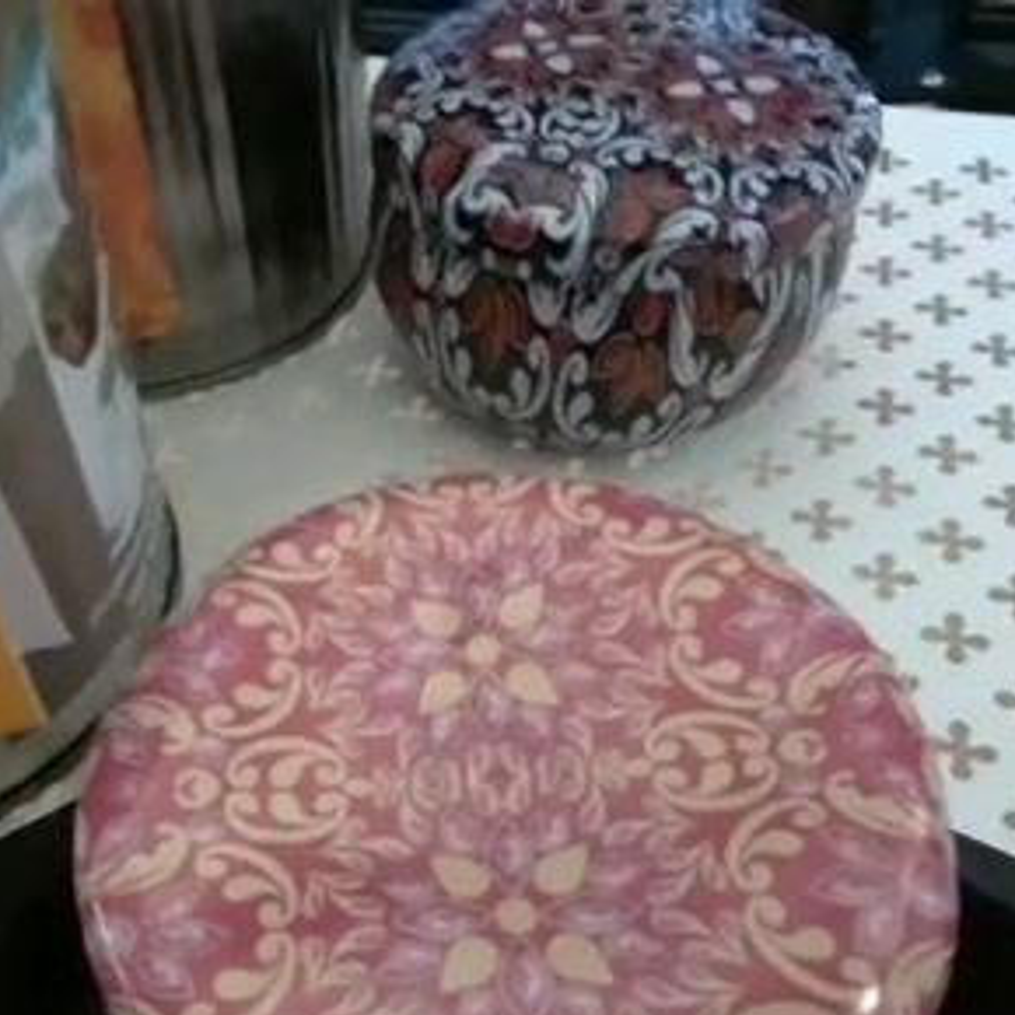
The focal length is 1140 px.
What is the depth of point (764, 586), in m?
0.088
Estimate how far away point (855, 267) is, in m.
0.177
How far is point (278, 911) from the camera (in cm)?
7.3
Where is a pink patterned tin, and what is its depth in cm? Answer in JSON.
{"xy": [519, 862], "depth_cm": 7.4}
